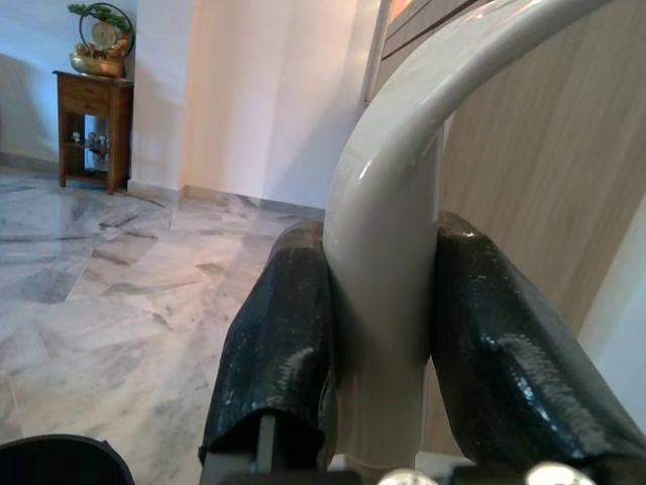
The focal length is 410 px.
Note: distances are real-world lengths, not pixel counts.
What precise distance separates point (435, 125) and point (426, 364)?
0.05m

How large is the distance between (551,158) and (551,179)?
0.04m

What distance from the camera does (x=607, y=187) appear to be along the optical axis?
0.86 meters

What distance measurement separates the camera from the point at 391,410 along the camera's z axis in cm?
8.2

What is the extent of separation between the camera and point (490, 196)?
86.4 centimetres

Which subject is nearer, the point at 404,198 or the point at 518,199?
the point at 404,198

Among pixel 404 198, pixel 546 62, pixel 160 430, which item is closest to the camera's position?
pixel 404 198

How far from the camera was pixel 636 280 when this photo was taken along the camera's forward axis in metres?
0.89

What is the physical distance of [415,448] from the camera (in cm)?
9.4

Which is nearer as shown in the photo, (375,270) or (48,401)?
(375,270)

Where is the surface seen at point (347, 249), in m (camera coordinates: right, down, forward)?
(0.004, 0.002, 0.067)

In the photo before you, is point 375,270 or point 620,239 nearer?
point 375,270

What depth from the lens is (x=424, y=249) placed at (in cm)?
6.8

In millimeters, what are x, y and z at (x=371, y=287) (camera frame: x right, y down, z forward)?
(8, 8, 68)

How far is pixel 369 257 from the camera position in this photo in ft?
0.22

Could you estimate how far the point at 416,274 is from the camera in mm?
68

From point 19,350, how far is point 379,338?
142.1cm

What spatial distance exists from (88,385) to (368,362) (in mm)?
1240

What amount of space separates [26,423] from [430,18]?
1457 millimetres

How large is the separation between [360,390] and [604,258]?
1.05m

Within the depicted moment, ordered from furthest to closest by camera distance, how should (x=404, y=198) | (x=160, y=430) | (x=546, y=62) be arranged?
1. (x=160, y=430)
2. (x=546, y=62)
3. (x=404, y=198)

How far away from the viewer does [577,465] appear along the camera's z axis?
0.07 m

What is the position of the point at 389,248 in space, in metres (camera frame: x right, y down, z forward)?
(0.011, 0.002, 0.066)
